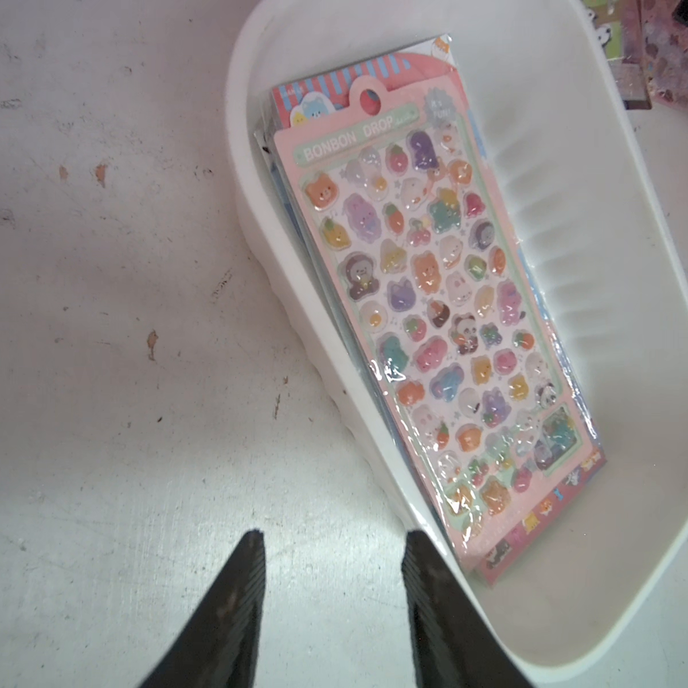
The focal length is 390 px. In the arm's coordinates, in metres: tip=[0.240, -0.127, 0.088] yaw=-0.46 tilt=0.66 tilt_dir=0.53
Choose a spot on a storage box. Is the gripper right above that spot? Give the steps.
Storage box: at (572, 250)
Spot straight below the gripper: (261, 476)
Offset right in the picture ≈ 0.156 m
Offset up in the picture ≈ 0.102 m
Picture right, in the arm's axes = (cos(yaw), sin(yaw)) = (cos(-0.46), sin(-0.46)) = (0.896, -0.444)
Picture up, in the arm's axes = (-sin(yaw), cos(yaw)) = (0.444, 0.896)
Move = offset right × picture right + offset up × picture up = 0.156 × (0.896, -0.444) + 0.102 × (0.444, 0.896) = (0.185, 0.022) m
Goal = tip + move = (0.240, -0.127) + (0.185, 0.022) = (0.425, -0.105) m
Length of the move = √(0.185² + 0.022²) = 0.186 m
Lined up (within 0.02 m)? 0.186 ≥ 0.02, so no
